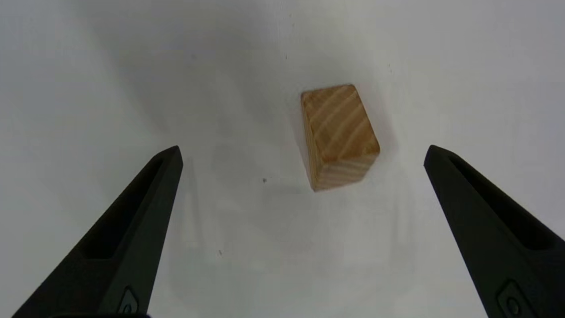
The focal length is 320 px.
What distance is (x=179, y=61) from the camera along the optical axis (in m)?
0.130

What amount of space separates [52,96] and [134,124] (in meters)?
0.031

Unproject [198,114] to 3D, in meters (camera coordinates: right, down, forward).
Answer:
(-0.036, -0.019, 0.138)

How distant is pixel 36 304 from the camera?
6.3 centimetres

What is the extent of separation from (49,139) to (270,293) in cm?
12.8

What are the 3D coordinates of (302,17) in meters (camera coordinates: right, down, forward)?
(0.008, -0.058, 0.134)

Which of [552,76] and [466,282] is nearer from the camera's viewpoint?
[552,76]

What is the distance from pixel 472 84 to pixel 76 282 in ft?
0.578

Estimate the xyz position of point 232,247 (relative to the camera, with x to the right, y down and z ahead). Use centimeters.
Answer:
(-2.5, 4.4, 16.2)

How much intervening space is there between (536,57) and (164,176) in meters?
0.183

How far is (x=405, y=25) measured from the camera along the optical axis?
143 millimetres

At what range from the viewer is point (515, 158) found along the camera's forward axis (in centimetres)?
17.8

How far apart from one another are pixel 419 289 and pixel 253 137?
14.3cm

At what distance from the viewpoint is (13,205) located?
5.33 inches

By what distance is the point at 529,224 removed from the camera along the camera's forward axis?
0.082 m

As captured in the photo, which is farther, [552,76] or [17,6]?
[552,76]

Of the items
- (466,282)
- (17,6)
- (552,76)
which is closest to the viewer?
(17,6)

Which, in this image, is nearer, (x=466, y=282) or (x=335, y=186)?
(x=335, y=186)

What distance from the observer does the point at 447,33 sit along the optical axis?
0.148 meters

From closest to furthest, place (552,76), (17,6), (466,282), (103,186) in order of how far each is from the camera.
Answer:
(17,6)
(103,186)
(552,76)
(466,282)

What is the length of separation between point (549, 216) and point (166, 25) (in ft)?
0.789

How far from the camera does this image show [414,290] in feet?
0.645

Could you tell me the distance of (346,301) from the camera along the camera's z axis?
0.618 ft
